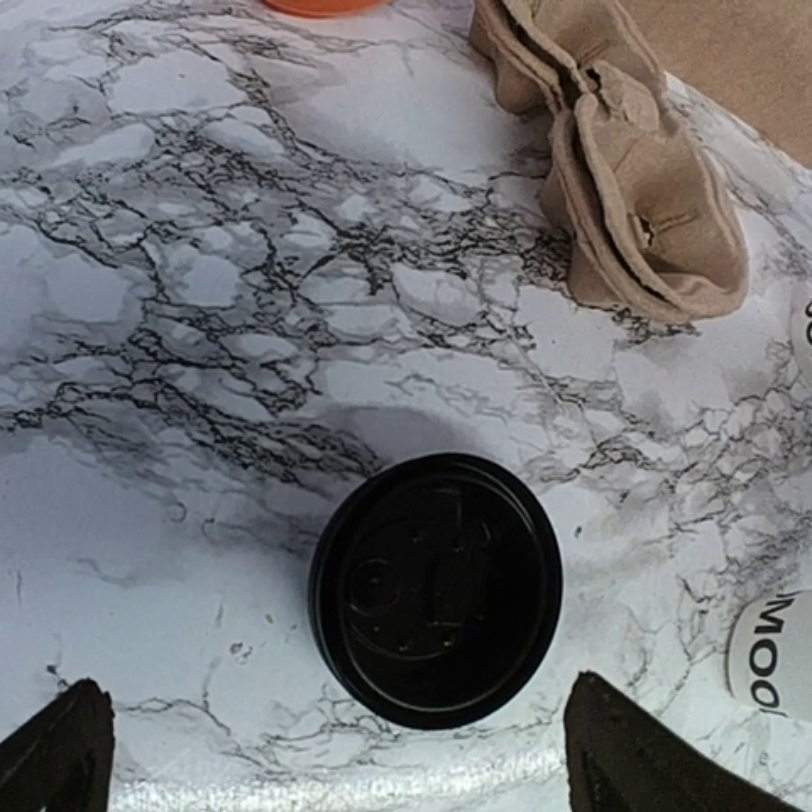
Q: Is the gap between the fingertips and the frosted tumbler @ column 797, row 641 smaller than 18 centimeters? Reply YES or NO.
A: NO
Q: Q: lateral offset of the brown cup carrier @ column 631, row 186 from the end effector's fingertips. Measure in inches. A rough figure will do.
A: right: 6 inches
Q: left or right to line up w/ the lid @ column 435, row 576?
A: right
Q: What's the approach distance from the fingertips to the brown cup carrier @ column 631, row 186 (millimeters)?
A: 214 millimeters
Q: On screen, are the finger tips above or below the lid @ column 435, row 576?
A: below
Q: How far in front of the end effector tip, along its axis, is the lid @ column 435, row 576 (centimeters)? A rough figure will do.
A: 9 centimeters
